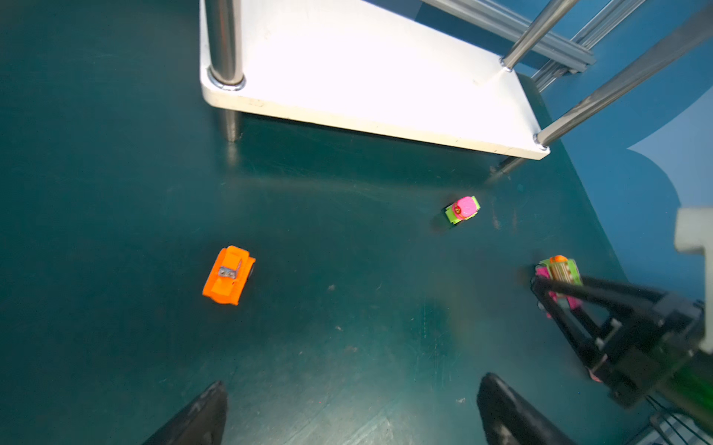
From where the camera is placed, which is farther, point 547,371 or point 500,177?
point 500,177

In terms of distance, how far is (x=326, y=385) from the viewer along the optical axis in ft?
0.758

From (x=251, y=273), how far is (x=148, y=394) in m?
0.108

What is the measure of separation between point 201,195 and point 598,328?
355 mm

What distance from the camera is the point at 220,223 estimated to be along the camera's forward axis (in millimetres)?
239

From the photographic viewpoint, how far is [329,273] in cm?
26.6

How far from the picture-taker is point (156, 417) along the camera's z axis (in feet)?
0.592

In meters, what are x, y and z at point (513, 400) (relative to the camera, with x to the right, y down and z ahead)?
(0.050, 0.044, 0.076)

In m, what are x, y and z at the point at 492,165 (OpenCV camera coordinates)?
(0.255, -0.134, 0.449)

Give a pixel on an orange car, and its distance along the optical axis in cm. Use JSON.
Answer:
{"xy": [229, 275], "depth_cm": 20.3}

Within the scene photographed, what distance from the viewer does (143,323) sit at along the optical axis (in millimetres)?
194

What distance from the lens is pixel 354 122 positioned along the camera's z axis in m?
0.270

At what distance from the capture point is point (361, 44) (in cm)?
30.5

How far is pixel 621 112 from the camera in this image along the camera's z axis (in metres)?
0.526

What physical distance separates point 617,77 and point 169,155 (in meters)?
0.523

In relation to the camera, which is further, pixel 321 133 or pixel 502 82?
pixel 502 82

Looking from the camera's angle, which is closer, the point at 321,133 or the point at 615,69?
the point at 321,133

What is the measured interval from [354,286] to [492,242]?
24.6 cm
